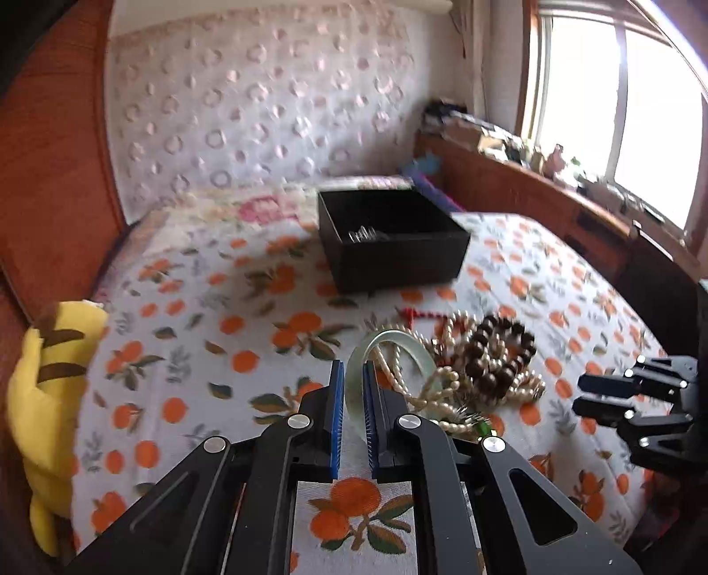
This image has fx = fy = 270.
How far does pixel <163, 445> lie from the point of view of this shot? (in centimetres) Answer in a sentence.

Along the camera's viewing axis, pixel <163, 445> is 12.7 cm out.

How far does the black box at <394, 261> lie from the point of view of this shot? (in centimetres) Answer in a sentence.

Along the camera's viewing axis, the black box at <394, 261> is 23.1 cm out.

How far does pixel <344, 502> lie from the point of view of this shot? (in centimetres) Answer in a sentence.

Along the camera's viewing axis, pixel <344, 502> is 12.0 cm out.

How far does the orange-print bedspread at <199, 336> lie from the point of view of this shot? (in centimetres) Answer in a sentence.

Along the camera's viewing axis, the orange-print bedspread at <199, 336> is 19.9 cm out.

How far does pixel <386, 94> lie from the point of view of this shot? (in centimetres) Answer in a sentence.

Along the camera's viewing axis, pixel <386, 94> is 165.9 cm out.

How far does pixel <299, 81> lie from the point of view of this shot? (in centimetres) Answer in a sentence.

Along the camera's viewing axis, pixel <299, 81> is 143.7 cm out.

